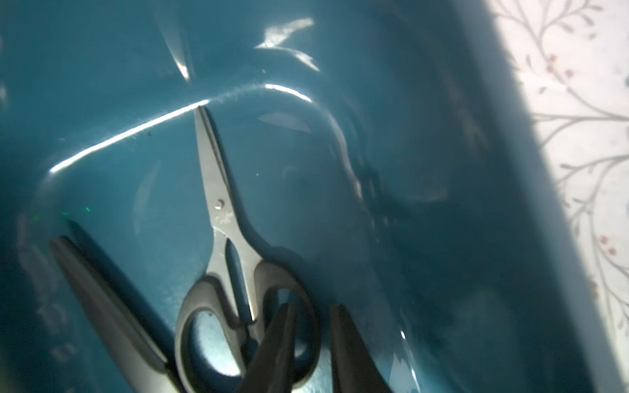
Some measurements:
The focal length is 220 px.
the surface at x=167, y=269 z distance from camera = 3.9 in
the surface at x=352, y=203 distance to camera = 4.0 in
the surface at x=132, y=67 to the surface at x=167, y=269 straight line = 3.0 in
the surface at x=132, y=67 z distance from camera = 3.2 in
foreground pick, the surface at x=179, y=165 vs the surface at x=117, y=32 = The surface at x=117, y=32
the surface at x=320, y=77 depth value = 3.6 in
